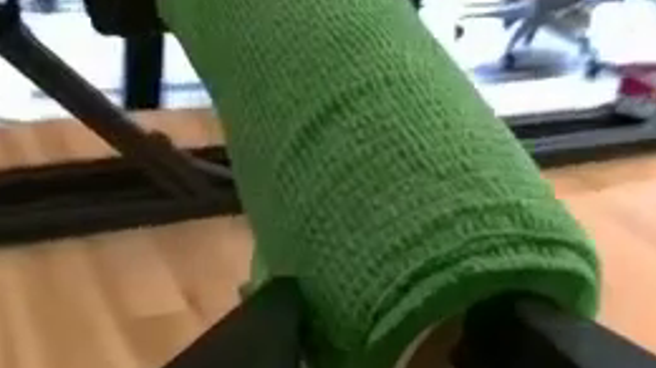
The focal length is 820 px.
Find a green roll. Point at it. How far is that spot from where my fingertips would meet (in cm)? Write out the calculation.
Where the fingertips would meet: pixel (407, 309), depth ≈ 10.9 cm
Green roll: pixel (404, 210), depth ≈ 10.4 cm
Ahead = object depth - fingertip depth = 10.4 - 10.9 = -0.5 cm
Right of the fingertips ≈ -0.1 cm
Down from the fingertips ≈ -1.3 cm
Distance = √(ahead² + right² + down²) = √((-0.5)² + (-0.1)² + (-1.3)²) = 1.4 cm
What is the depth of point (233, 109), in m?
0.134
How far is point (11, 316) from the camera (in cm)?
46.1
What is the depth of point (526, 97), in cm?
86.1
